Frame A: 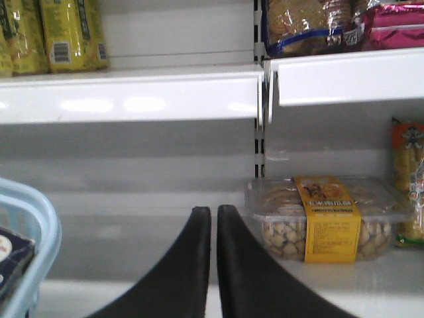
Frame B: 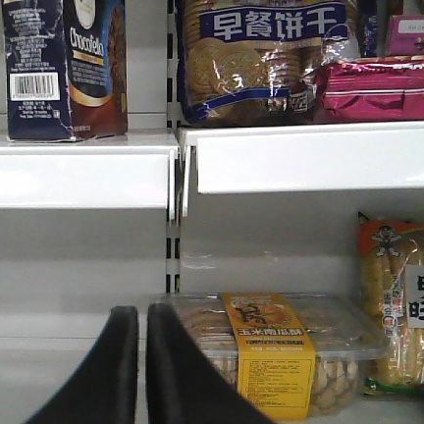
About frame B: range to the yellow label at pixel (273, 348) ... 46.4 centimeters
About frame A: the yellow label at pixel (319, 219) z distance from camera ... 45.4 centimeters
